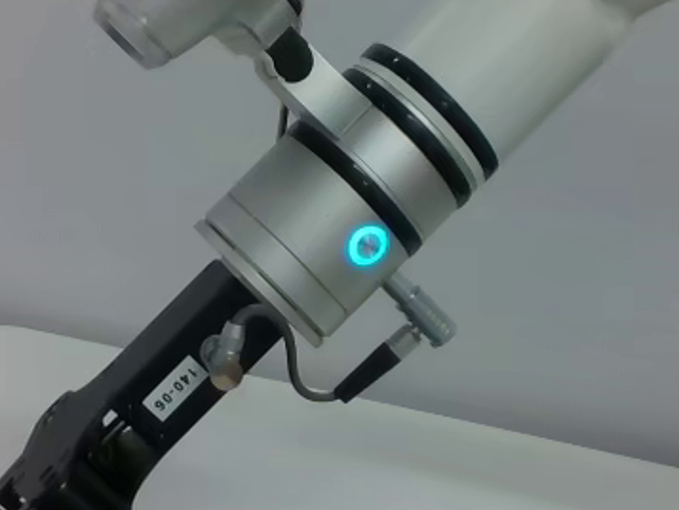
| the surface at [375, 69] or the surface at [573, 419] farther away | surface at [573, 419] |
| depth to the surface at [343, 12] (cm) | 70 |
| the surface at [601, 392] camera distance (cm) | 75 |
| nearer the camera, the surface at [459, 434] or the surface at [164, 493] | surface at [164, 493] |
